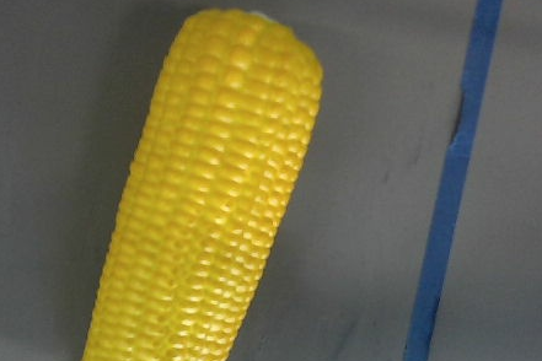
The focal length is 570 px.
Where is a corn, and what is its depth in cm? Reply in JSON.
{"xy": [216, 163], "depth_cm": 16.2}
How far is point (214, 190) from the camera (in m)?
0.163
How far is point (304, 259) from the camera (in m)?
0.213
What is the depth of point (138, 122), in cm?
20.1
